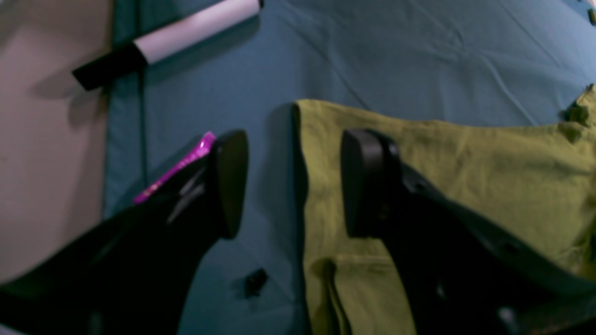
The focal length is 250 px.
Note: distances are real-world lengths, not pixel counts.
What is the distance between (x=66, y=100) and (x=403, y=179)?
0.222 meters

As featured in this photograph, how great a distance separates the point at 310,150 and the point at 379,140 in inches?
5.28

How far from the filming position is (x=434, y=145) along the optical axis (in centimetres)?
26.9

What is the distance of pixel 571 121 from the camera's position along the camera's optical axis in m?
0.357

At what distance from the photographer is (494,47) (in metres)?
0.322

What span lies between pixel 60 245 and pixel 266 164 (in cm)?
14.6

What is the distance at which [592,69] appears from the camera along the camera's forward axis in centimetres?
39.7

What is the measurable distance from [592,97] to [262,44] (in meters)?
0.512

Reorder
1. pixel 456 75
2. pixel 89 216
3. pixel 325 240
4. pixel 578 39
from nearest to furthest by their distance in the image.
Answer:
pixel 89 216 → pixel 325 240 → pixel 456 75 → pixel 578 39

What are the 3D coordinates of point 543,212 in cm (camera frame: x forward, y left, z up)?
(31.0, -29.9, -5.3)

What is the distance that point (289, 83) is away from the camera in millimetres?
226

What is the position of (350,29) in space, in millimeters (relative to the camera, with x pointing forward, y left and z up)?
(255, -48, 142)

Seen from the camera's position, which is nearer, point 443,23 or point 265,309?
point 265,309

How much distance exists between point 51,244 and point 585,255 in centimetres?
56.0

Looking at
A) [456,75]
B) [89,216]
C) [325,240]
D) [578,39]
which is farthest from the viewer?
[578,39]

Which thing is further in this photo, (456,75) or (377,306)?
(456,75)

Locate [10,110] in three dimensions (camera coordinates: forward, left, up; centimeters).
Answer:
(16.1, 19.2, 3.9)

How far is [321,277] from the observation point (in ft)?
0.690

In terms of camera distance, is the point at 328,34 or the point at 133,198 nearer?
the point at 133,198

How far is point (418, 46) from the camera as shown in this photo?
281 mm

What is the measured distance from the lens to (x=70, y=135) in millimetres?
170

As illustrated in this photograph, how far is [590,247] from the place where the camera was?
1.078 ft

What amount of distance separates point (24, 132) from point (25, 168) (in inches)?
0.95
